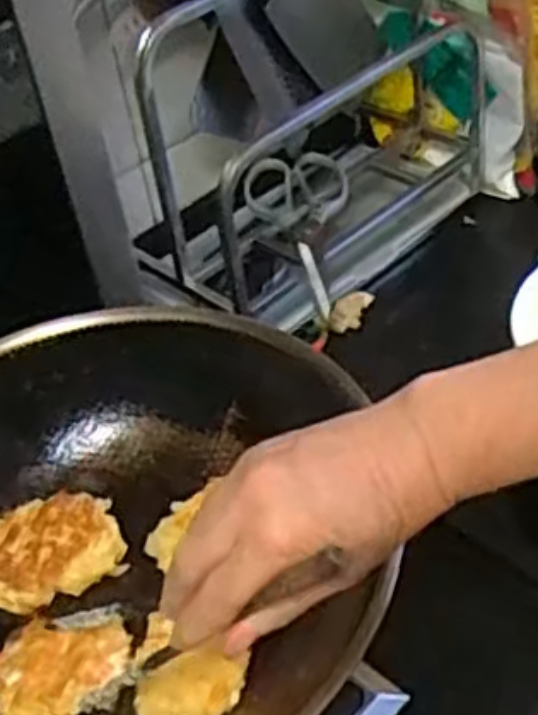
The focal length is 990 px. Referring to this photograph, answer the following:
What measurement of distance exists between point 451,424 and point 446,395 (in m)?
0.013

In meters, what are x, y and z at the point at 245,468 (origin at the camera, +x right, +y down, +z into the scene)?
(-0.009, 0.046, 0.423)

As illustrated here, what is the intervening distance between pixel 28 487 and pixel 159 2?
0.383 meters

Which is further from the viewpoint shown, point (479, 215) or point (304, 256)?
point (479, 215)

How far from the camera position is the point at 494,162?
948 millimetres

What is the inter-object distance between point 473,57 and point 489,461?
1.866 feet

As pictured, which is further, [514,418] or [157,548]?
[157,548]

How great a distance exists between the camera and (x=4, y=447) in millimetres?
652

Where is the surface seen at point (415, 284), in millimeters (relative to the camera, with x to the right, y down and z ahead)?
(144, -72, 957)

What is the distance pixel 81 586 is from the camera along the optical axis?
1.985 ft

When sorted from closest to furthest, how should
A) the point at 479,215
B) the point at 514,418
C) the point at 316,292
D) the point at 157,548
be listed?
the point at 514,418
the point at 157,548
the point at 316,292
the point at 479,215

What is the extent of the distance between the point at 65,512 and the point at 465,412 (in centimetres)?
30.5

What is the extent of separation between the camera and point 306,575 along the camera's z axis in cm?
40.7

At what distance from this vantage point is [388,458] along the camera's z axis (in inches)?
16.26

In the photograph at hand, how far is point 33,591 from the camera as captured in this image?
0.599 m

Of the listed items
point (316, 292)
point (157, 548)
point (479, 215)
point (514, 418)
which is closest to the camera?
point (514, 418)

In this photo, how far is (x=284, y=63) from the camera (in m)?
0.831

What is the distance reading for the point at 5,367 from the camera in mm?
655

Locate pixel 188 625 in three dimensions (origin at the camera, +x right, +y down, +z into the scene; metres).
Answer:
(-0.033, 0.114, 0.433)

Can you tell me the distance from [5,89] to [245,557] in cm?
38.4

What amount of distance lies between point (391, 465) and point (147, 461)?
0.931 feet

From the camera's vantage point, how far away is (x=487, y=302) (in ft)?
3.134

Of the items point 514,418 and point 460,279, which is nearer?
point 514,418
